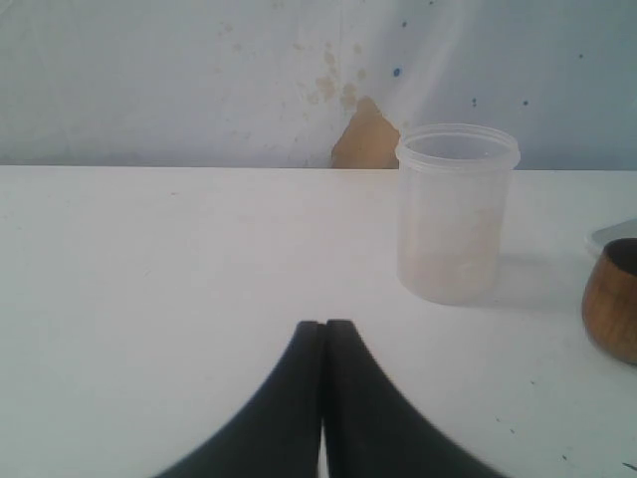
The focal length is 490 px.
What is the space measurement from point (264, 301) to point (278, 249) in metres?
0.092

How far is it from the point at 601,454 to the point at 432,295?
17.4 centimetres

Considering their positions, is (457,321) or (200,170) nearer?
(457,321)

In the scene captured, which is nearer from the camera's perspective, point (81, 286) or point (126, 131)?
point (81, 286)

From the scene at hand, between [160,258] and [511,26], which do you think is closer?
[160,258]

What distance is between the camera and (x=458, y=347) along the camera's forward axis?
39.7cm

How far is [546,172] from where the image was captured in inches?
28.11

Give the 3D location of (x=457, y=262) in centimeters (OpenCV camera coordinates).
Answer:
(12.1, 3.9, 42.5)

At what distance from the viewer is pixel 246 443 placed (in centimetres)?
6.7

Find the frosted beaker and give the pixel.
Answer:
(456, 214)

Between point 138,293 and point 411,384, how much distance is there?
268 mm

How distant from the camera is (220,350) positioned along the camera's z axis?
40.1 cm

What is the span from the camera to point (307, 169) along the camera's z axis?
29.32 inches

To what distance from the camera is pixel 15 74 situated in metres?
0.752

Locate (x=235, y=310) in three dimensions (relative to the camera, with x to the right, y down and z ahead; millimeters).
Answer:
(-75, 85, 446)

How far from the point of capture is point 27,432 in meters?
0.335

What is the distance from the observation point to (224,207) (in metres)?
0.633

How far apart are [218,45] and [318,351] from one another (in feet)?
2.266
